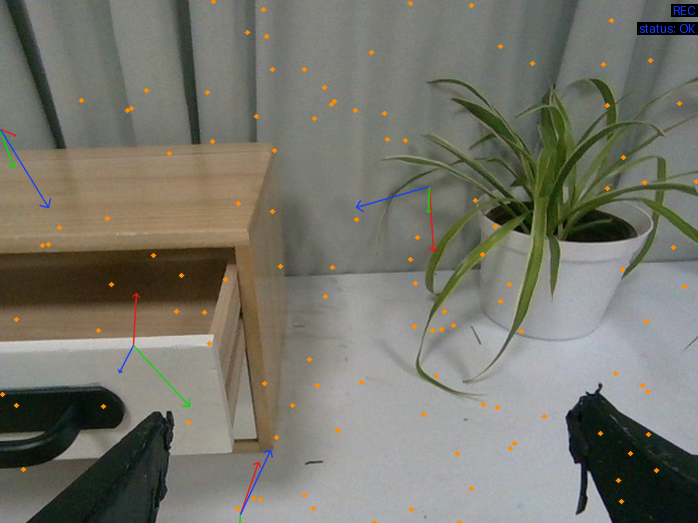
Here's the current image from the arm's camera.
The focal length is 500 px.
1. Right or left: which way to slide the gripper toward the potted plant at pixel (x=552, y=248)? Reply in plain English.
To grasp the potted plant at pixel (x=552, y=248), the jaws have to slide right.
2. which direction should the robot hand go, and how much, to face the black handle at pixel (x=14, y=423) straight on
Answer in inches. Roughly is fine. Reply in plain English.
Aligning the claw with the black handle at pixel (x=14, y=423) in the tool frame takes 6 inches left and 4 inches down.
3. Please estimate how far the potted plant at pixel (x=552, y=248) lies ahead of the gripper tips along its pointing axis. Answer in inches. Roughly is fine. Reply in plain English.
Moving straight along its axis, the tool tip reaches the level of the potted plant at pixel (x=552, y=248) after 14 inches.
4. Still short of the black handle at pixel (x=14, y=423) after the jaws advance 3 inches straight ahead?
yes
